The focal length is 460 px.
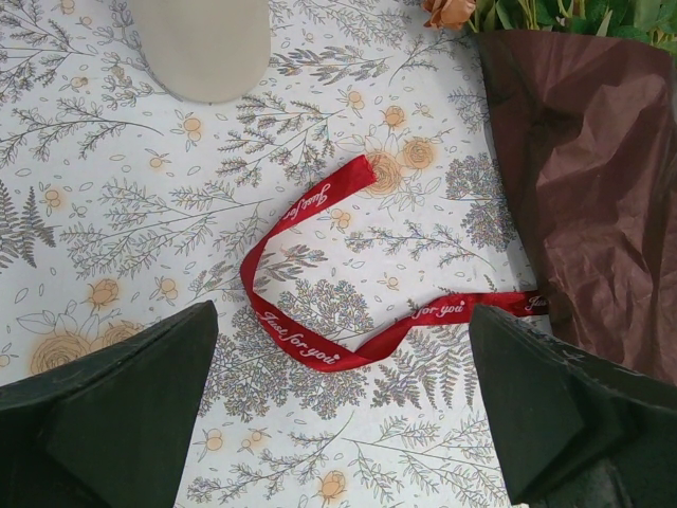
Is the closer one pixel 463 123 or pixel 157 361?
pixel 157 361

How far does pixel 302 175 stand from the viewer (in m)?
0.38

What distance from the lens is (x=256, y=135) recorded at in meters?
0.38

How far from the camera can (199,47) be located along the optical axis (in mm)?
303

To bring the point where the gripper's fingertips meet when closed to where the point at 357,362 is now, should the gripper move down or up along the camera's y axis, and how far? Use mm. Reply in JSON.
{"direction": "down", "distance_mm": 61}

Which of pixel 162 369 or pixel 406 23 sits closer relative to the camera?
pixel 162 369

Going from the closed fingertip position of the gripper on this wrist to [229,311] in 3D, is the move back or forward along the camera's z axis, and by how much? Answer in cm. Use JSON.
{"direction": "forward", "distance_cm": 19.8}

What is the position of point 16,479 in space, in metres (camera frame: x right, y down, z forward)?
(-0.044, 0.031, 0.062)

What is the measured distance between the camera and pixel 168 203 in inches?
13.98

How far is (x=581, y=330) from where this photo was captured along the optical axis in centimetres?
34.1

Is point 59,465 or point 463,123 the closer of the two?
point 59,465

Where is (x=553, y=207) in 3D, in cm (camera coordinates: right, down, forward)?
(16.7, -3.6, 34.8)

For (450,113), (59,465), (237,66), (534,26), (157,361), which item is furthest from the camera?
(450,113)

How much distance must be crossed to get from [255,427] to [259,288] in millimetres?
103

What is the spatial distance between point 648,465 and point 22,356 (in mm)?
372

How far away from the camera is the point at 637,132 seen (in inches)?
13.27

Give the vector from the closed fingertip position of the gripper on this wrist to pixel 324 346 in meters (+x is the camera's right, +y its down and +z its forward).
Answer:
(-0.012, 0.049, 0.193)

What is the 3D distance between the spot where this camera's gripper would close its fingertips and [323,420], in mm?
220

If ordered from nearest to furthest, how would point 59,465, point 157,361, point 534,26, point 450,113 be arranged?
point 59,465 → point 157,361 → point 534,26 → point 450,113

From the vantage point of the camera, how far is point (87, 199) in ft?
1.14

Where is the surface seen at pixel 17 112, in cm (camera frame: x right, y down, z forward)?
(-24.5, -10.8, 35.1)

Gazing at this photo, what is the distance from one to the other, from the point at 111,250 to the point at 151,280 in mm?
38

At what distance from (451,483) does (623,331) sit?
0.18m

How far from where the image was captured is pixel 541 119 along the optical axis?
14.19 inches

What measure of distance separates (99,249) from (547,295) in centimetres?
34.7

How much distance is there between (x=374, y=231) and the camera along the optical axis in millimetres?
376

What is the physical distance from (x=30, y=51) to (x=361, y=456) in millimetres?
407
